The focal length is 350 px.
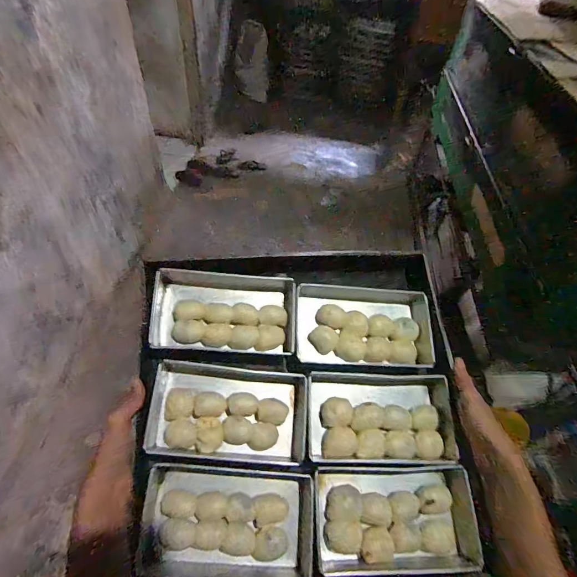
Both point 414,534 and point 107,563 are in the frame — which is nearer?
point 107,563

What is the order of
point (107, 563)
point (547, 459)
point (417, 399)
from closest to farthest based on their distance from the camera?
1. point (107, 563)
2. point (547, 459)
3. point (417, 399)

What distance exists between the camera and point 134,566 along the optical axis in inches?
15.13

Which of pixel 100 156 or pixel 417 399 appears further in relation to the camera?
pixel 417 399

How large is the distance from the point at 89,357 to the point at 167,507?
221 mm

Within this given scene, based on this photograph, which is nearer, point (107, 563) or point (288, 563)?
point (107, 563)

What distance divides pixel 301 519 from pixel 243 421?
0.15m

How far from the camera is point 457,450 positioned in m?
0.48

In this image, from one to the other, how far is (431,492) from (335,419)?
0.16 m

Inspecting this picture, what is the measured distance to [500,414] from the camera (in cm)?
45.4

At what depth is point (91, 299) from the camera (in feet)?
1.33

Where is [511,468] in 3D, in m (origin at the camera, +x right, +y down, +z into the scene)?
(0.275, 0.223, 0.430)

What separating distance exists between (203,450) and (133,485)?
0.09 metres

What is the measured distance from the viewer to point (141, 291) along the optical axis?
472 millimetres

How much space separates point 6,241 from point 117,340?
0.17m

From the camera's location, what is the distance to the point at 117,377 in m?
0.42

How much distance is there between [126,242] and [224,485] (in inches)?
13.95

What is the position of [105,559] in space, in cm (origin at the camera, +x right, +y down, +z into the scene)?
(-19.7, 29.3, 36.2)

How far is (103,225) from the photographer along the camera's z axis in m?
0.42

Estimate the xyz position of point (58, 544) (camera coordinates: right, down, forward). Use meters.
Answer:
(-0.223, 0.248, 0.325)

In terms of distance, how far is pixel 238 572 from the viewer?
426 millimetres

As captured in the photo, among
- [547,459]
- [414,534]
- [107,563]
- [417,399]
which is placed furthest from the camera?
[417,399]

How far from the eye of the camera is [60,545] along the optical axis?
327 mm
